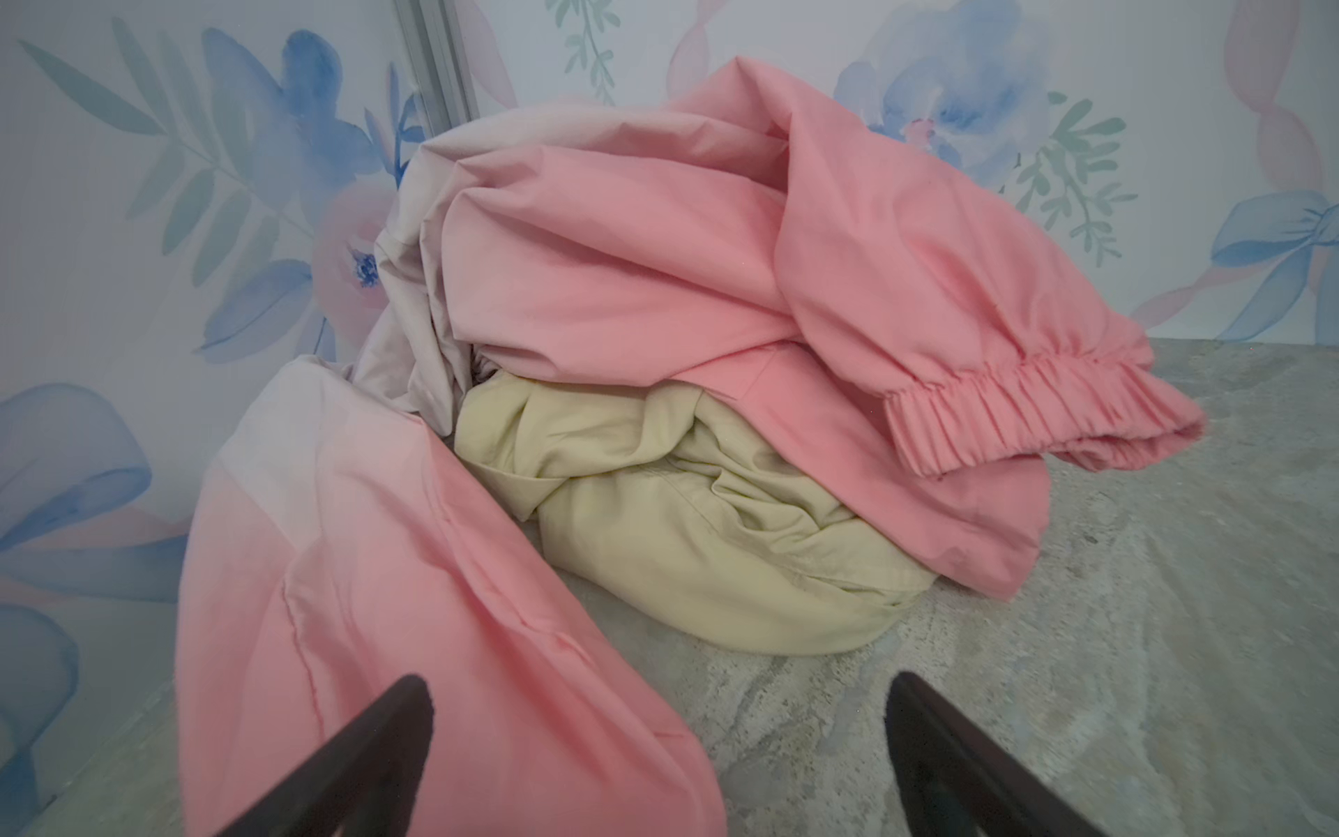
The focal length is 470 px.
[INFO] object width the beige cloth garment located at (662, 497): 9 cm
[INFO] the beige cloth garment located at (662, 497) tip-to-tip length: 22 cm
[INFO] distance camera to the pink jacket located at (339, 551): 18 cm
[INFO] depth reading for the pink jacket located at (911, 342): 16 cm
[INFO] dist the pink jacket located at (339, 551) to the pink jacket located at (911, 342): 22 cm
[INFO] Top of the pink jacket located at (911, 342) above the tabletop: 18 cm
